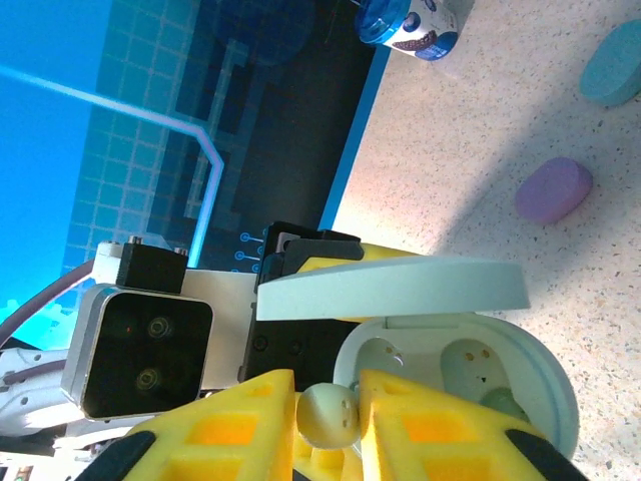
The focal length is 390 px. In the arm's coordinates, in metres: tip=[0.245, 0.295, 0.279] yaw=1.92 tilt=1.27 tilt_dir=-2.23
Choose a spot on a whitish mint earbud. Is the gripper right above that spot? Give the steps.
Whitish mint earbud: pixel (327, 415)
Spot straight below the gripper: (327, 390)
Offset right in the image ≈ 0.006 m
Offset up in the image ≈ -0.006 m
Image right, in the arm's axes = (cos(yaw), sin(yaw)) = (cos(1.92), sin(1.92)) = (-0.342, 0.940)
Image up, in the arm's axes = (-sin(yaw), cos(yaw)) = (-0.940, -0.342)
Move = offset right * image right + offset up * image up = 0.006 * (-0.342, 0.940) + (-0.006) * (-0.940, -0.342) = (0.004, 0.008) m
Goal = tip + move = (0.245, 0.295) + (0.004, 0.008) = (0.249, 0.303) m
Length of the move = sqrt(0.004^2 + 0.008^2) = 0.009 m
Lined up (within 0.02 m)? 0.009 < 0.02, so yes
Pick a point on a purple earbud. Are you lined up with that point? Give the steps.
Purple earbud: pixel (553, 190)
Spot straight below the gripper: (327, 390)
Offset right in the image ≈ -0.047 m (measured parallel to the ground, though from here the point appears right of the landing spot)
Offset up in the image ≈ 0.171 m
Image right, in the arm's axes = (cos(yaw), sin(yaw)) = (cos(1.92), sin(1.92)) = (-0.342, 0.940)
Image up, in the arm's axes = (-sin(yaw), cos(yaw)) = (-0.940, -0.342)
Move = offset right * image right + offset up * image up = -0.047 * (-0.342, 0.940) + 0.171 * (-0.940, -0.342) = (-0.145, -0.103) m
Goal = tip + move = (0.245, 0.295) + (-0.145, -0.103) = (0.100, 0.192) m
Length of the move = sqrt((-0.145)^2 + (-0.103)^2) = 0.178 m
Lined up (within 0.02 m)? 0.178 >= 0.02, so no
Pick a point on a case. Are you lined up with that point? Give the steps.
Case: pixel (546, 376)
Spot straight below the gripper: (327, 390)
Offset right in the image ≈ 0.038 m
Offset up in the image ≈ -0.001 m
Image right, in the arm's axes = (cos(yaw), sin(yaw)) = (cos(1.92), sin(1.92)) = (-0.342, 0.940)
Image up, in the arm's axes = (-sin(yaw), cos(yaw)) = (-0.940, -0.342)
Move = offset right * image right + offset up * image up = 0.038 * (-0.342, 0.940) + (-0.001) * (-0.940, -0.342) = (-0.012, 0.036) m
Goal = tip + move = (0.245, 0.295) + (-0.012, 0.036) = (0.233, 0.331) m
Length of the move = sqrt((-0.012)^2 + 0.036^2) = 0.038 m
Lined up (within 0.02 m)? 0.038 >= 0.02, so no
